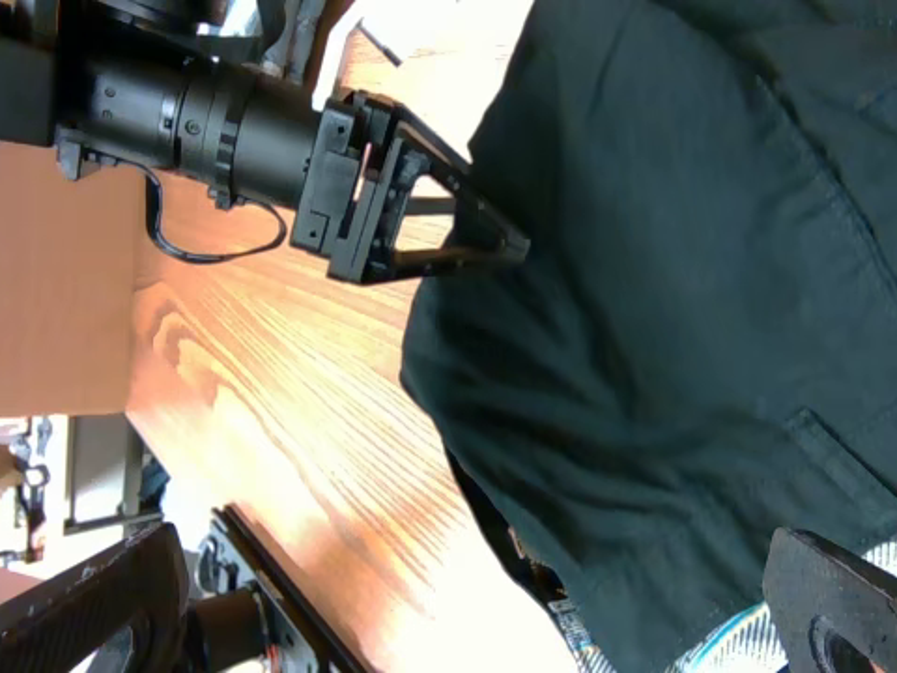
would 60 millimetres of forward travel leave the gripper short of the black garment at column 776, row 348 Yes
what sideways move puts the gripper in line with the black garment in mm? 105 millimetres right
